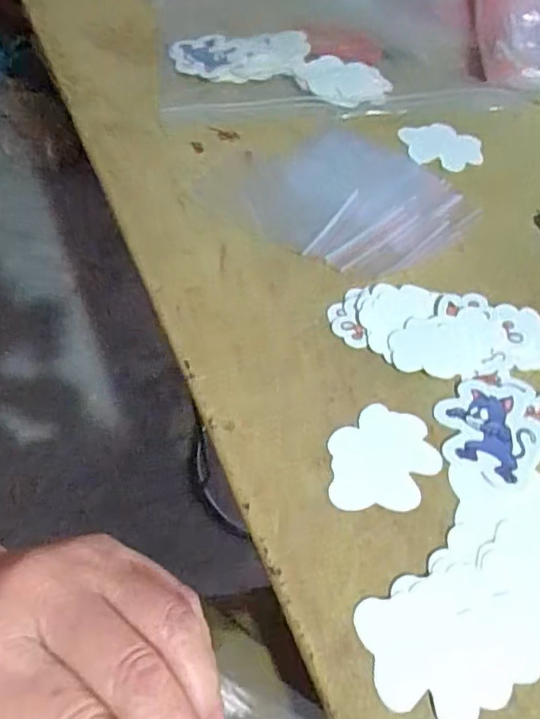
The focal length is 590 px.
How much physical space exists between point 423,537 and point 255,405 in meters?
0.110

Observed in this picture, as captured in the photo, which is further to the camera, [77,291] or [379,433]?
[77,291]

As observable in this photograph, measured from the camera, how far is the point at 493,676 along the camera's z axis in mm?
239

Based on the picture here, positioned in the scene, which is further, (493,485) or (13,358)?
(13,358)

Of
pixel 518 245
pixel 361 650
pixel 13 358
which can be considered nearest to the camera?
pixel 361 650

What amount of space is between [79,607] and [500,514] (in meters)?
0.196

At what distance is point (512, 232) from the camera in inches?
15.66

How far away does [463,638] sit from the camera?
24.8cm

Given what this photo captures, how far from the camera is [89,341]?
1321 millimetres

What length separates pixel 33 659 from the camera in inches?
6.66

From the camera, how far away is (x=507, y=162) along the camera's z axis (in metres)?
0.451

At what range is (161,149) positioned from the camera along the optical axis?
1.466 feet

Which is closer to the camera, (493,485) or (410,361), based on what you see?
(493,485)

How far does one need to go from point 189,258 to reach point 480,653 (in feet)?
0.922

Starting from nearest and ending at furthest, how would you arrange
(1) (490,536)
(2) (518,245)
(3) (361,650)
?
1. (3) (361,650)
2. (1) (490,536)
3. (2) (518,245)

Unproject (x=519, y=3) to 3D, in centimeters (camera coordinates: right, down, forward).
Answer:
(22.6, -32.1, 54.3)

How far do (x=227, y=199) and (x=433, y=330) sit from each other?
178mm

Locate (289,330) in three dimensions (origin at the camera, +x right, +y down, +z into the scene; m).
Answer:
(0.012, -0.017, 0.350)

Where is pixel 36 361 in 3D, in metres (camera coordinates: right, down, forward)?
(-0.498, 0.006, 1.285)

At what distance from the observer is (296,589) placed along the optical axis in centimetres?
26.2

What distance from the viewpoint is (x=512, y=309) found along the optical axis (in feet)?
1.141

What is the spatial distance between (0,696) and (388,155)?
0.406 metres

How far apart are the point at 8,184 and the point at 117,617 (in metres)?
1.664
